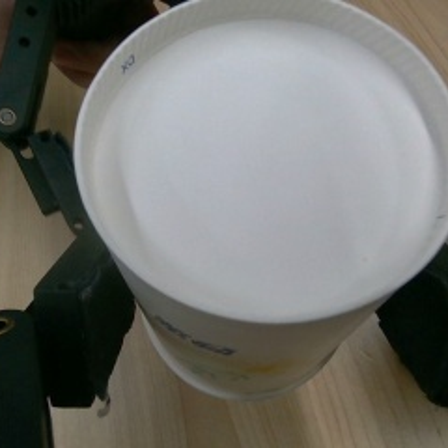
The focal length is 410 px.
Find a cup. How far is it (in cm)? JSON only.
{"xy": [262, 178], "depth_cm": 6.9}
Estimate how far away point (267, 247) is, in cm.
6.6
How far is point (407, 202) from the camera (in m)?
0.07
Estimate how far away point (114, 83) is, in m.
0.07
